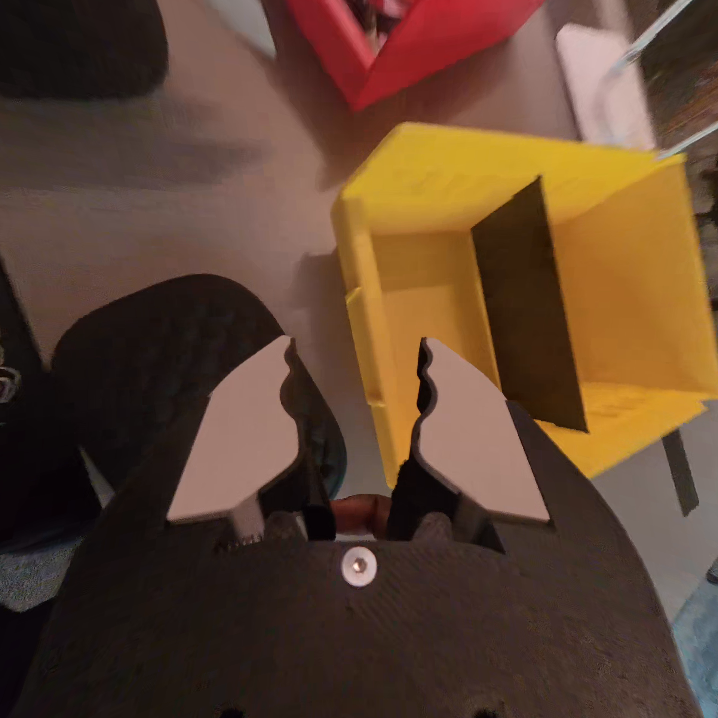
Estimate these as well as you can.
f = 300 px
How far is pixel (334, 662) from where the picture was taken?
4.0 centimeters.
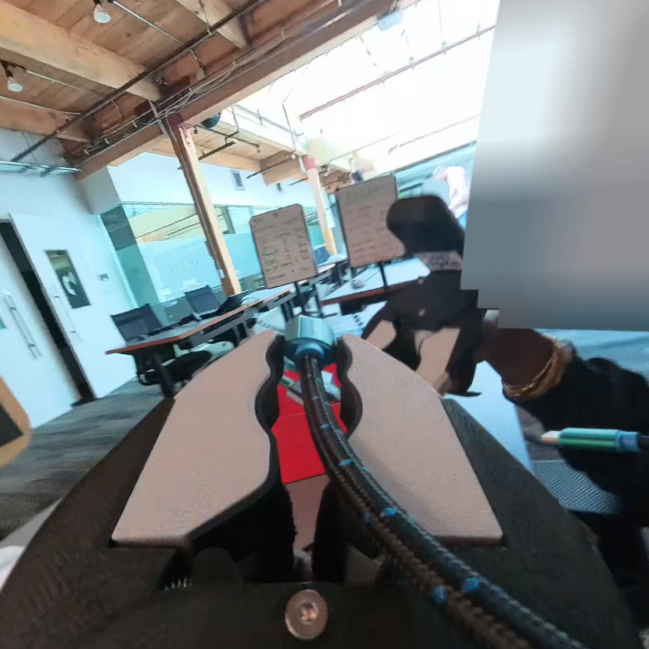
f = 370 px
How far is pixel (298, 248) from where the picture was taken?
168.8 centimeters.
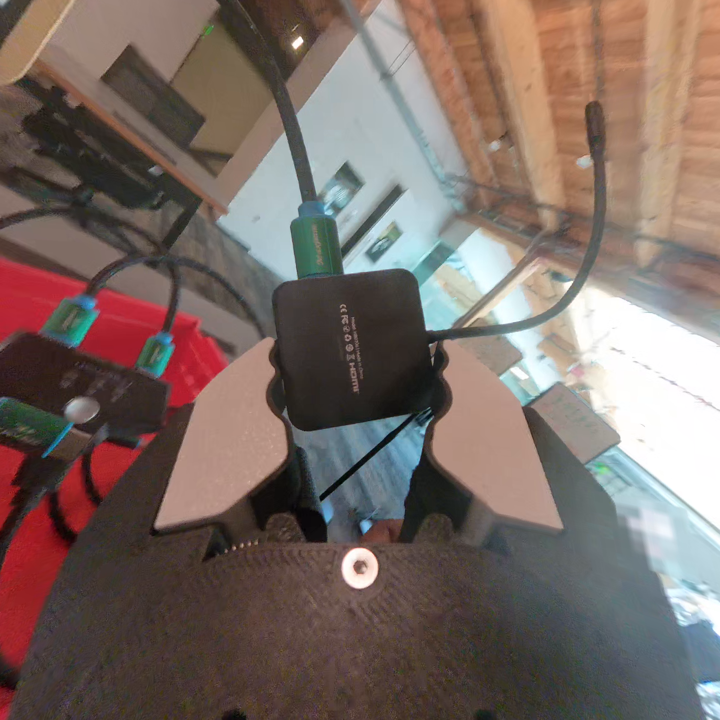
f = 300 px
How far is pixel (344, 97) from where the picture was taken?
388.4 centimeters.
